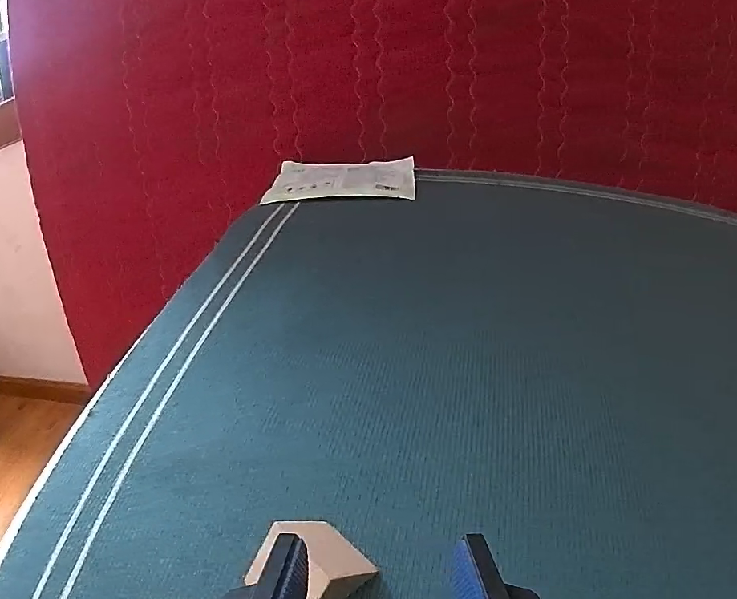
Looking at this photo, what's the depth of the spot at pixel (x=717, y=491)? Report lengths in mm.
roughly 164mm
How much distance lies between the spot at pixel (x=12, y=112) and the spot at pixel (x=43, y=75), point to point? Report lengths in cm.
roughly 50cm
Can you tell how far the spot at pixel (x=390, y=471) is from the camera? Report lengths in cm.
roughly 19cm
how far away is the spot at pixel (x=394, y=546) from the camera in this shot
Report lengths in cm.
roughly 16cm
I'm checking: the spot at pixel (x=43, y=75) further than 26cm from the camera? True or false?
true
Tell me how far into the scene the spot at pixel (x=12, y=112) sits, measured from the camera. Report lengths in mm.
roughly 897mm
